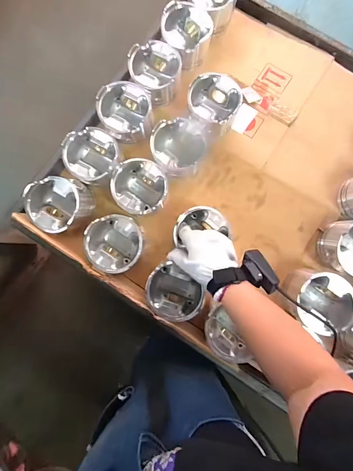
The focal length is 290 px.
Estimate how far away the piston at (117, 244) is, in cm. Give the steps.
Opposite edges: (83, 243), (143, 243)
Actual size ~ 12.6 cm
Apparent size = 143 - 83 = 60 px
Distance = focal length * actual size / apparent size = 290 * 12.6 / 60 = 60.9 cm
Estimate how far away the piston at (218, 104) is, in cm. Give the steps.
Opposite edges: (192, 81), (234, 117)
Actual size ~ 12.2 cm
Apparent size = sqrt((234 - 192)**2 + (117 - 81)**2) = 55 px
Distance = focal length * actual size / apparent size = 290 * 12.2 / 55 = 64.3 cm
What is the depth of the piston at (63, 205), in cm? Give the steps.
Opposite edges: (23, 205), (95, 205)
Actual size ~ 15.2 cm
Apparent size = 95 - 23 = 72 px
Distance = focal length * actual size / apparent size = 290 * 15.2 / 72 = 61.2 cm
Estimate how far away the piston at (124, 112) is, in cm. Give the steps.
Opposite edges: (124, 81), (124, 142)
Actual size ~ 13.5 cm
Apparent size = 142 - 81 = 61 px
Distance = focal length * actual size / apparent size = 290 * 13.5 / 61 = 64.2 cm
